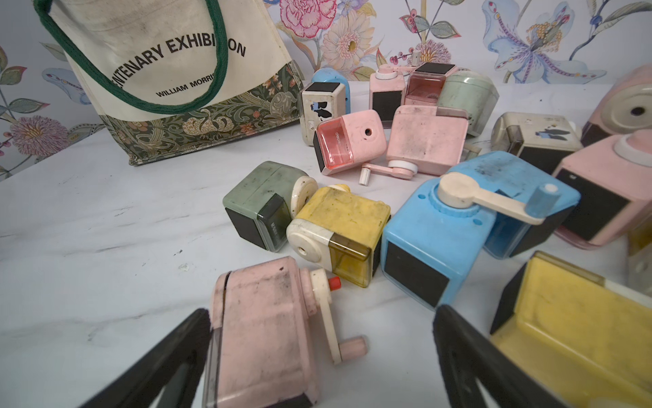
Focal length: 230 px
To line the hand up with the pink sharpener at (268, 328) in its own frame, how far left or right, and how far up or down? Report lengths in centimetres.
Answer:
It's 3.0 cm left and 3.9 cm down.
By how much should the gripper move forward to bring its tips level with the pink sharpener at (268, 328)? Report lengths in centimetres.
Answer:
Still 2.6 cm.
